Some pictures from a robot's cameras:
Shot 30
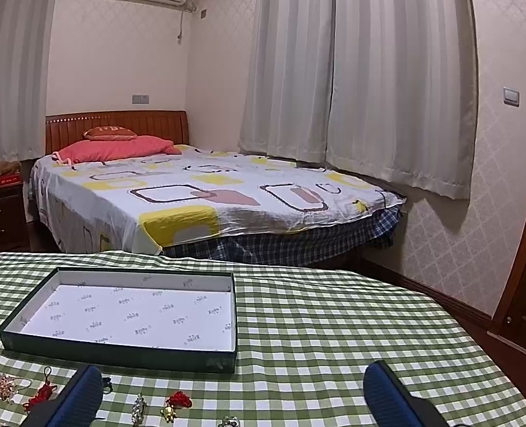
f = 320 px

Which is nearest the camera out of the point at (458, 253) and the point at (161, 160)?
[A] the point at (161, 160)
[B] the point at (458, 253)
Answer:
[B] the point at (458, 253)
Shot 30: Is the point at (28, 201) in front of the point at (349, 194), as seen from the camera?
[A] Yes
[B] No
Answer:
[B] No
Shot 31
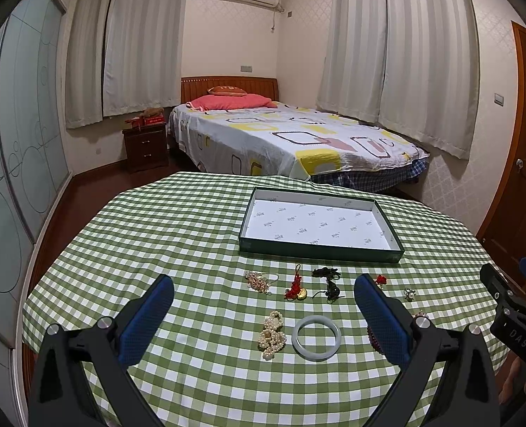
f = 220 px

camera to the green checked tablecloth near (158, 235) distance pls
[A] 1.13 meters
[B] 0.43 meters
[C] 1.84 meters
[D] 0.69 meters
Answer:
[B] 0.43 meters
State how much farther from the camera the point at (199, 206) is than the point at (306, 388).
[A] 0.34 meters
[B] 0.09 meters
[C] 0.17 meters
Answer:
[A] 0.34 meters
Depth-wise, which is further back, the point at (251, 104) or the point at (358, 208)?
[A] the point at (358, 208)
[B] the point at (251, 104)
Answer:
[B] the point at (251, 104)
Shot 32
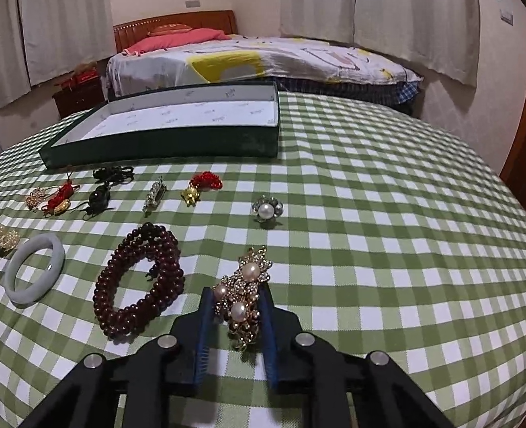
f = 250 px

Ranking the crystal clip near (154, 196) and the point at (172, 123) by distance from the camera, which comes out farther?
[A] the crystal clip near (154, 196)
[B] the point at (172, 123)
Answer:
[B] the point at (172, 123)
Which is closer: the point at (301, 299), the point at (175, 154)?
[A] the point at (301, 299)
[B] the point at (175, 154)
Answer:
[A] the point at (301, 299)
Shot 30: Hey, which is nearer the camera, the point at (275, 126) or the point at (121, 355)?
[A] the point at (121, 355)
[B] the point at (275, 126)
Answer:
[A] the point at (121, 355)
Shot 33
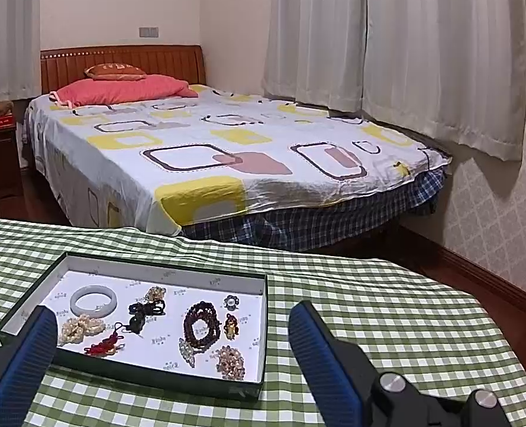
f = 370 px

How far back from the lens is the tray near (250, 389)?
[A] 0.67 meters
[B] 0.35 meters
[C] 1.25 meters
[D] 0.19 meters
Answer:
[B] 0.35 meters
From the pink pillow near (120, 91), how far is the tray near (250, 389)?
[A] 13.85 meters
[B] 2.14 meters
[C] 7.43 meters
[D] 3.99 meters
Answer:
[B] 2.14 meters
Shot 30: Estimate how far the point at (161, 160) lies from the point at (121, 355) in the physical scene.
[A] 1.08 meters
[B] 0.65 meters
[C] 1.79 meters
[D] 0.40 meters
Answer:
[C] 1.79 meters
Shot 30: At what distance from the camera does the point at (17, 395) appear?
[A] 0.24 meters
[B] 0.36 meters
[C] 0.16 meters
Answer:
[A] 0.24 meters
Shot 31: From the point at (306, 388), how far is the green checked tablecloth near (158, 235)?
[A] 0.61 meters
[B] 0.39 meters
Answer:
[B] 0.39 meters
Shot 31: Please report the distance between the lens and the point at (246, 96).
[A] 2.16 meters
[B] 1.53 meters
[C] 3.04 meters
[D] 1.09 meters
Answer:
[A] 2.16 meters
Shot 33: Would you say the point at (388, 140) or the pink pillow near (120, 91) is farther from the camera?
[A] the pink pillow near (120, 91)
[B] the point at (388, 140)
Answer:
[A] the pink pillow near (120, 91)
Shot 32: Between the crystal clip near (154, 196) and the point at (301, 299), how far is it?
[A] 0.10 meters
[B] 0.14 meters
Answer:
[B] 0.14 meters
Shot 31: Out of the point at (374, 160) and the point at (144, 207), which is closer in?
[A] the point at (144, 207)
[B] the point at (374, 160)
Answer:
[A] the point at (144, 207)
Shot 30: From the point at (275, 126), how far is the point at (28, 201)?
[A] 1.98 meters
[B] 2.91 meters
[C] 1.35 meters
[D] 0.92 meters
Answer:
[A] 1.98 meters
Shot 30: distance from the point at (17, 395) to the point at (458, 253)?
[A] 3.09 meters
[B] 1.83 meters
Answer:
[B] 1.83 meters
